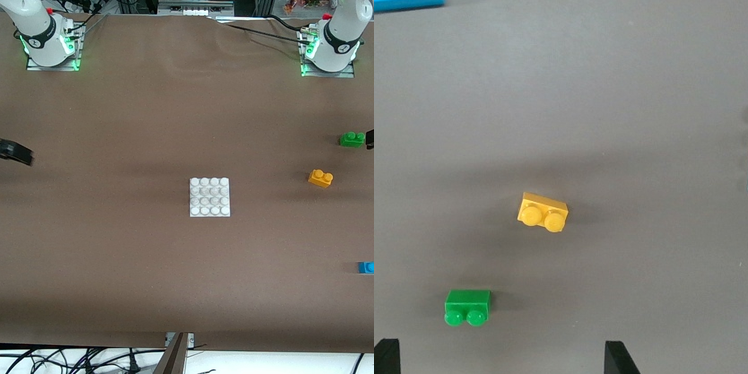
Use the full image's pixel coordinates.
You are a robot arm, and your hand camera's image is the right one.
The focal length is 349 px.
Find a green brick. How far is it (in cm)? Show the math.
Pixel: (467, 308)
Endpoints: (445, 308), (490, 308)
Size in the image = 490 - 445 = 45 px
Real size ≈ 6.5 cm
Depth = focal length · real size / size in the image = 349 · 6.5 / 45 = 50.4 cm
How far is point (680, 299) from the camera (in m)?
0.55
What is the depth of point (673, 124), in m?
0.46
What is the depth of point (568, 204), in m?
0.49
